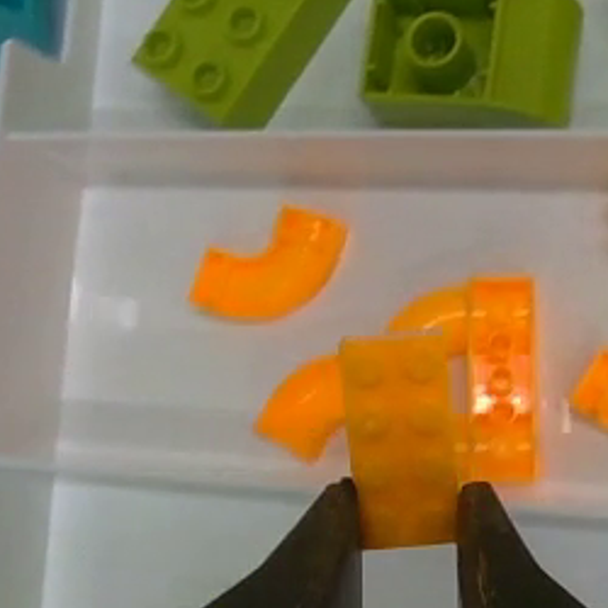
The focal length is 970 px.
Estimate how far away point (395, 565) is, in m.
0.236
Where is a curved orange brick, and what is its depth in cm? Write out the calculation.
Location: (438, 312)
Edge pixels: (395, 317), (466, 322)
Size in the image = √((466 - 395)² + (322 - 317)²) = 71 px
True size ≈ 1.7 cm
Distance = focal length × true size / size in the image = 970 × 1.7 / 71 = 23.2 cm
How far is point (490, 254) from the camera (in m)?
0.237
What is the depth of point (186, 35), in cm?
23.8
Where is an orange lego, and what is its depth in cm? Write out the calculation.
Location: (261, 288)
Edge pixels: (201, 307), (344, 228)
Size in the image = √((344 - 201)² + (307 - 228)²) = 163 px
True size ≈ 4.2 cm
Distance = focal length × true size / size in the image = 970 × 4.2 / 163 = 25.0 cm
